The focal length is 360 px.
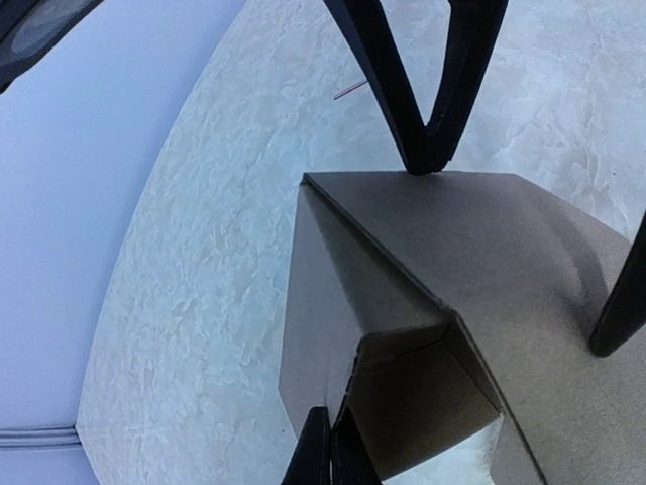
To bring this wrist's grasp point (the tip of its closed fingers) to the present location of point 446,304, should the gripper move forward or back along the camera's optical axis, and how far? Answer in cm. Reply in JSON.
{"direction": "back", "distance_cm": 3.0}

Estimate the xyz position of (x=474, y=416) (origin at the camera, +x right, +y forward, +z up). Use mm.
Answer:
(68, 139, -79)

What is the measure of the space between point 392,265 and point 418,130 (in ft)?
0.159

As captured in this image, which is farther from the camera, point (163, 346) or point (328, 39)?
point (163, 346)

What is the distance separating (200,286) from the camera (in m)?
0.358

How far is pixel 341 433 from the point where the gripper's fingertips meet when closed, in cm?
1.8

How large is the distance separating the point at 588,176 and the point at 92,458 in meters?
0.805

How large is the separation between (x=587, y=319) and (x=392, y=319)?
5.5 centimetres

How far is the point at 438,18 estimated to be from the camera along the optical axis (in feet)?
0.850

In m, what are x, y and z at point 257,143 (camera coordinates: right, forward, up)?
(-0.067, 0.349, 0.101)

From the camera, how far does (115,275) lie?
48.6 cm

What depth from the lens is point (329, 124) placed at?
30.1 centimetres

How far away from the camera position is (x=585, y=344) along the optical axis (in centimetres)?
6.4

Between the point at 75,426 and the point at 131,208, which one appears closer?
the point at 131,208

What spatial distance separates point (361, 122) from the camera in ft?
0.928

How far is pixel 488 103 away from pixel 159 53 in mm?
430

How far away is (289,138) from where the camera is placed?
32.5 centimetres

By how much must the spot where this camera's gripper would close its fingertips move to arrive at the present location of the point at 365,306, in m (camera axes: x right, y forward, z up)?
(0.006, -0.032, 0.039)

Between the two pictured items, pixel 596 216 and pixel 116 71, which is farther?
pixel 116 71

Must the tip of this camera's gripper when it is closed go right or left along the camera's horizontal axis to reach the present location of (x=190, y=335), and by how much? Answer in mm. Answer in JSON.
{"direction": "left", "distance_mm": 144}

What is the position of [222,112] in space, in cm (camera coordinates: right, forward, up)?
(-12.3, 40.0, 15.7)

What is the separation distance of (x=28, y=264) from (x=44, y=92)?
0.246 m

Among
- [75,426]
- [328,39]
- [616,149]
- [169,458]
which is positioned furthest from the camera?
[75,426]

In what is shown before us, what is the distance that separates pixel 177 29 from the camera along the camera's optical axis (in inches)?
16.31

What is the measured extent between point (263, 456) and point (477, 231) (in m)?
0.280

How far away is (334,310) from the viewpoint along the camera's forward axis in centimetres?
7.2

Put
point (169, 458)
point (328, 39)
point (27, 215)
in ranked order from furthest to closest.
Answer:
point (27, 215)
point (169, 458)
point (328, 39)
